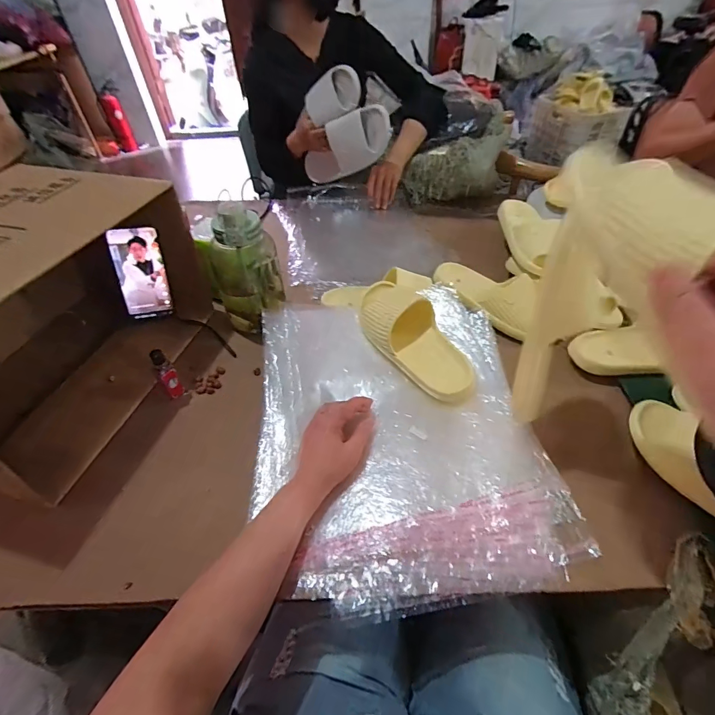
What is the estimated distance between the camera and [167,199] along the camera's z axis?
585 millimetres

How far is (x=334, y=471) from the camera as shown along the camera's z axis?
474 millimetres

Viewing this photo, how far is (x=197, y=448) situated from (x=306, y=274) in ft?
1.304

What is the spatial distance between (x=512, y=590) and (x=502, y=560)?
3.0cm

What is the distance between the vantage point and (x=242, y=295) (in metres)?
0.684

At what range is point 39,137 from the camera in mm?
2047

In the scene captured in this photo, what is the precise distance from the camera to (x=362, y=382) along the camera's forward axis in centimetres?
59.7

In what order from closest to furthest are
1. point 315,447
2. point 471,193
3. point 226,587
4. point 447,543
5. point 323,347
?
point 226,587 → point 447,543 → point 315,447 → point 323,347 → point 471,193

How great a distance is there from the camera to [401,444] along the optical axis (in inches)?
20.27

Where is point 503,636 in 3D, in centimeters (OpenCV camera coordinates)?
(18.8, 35.9, 50.7)

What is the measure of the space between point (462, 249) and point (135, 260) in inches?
30.06

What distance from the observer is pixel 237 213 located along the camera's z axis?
58.7 centimetres

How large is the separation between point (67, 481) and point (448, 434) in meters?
0.500

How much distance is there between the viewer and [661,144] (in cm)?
98.1

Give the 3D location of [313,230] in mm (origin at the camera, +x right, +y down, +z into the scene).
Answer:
(-107, -307, 959)

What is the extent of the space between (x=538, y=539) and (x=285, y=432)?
12.98 inches

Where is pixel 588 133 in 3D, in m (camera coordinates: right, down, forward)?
(1.321, -1.279, 2.256)

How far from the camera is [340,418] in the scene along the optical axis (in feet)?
1.640

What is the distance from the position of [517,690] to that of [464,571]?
0.498 ft

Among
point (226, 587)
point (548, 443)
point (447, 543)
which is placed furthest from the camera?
point (548, 443)

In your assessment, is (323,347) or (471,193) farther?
(471,193)

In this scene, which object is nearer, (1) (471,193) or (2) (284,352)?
(2) (284,352)

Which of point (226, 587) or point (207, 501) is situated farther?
point (207, 501)
